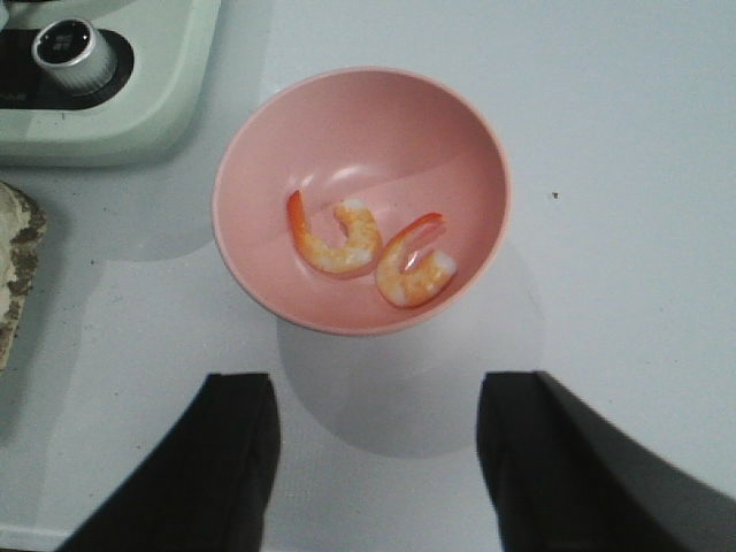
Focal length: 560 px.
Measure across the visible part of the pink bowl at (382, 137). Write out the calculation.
Actual span ≈ 13.5 cm
Edge pixels: (213, 201), (508, 201)
Span in the image = 508 - 213 = 295 px
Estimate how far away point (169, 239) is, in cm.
32.2
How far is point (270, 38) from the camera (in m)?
0.37
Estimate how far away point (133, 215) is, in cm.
32.9
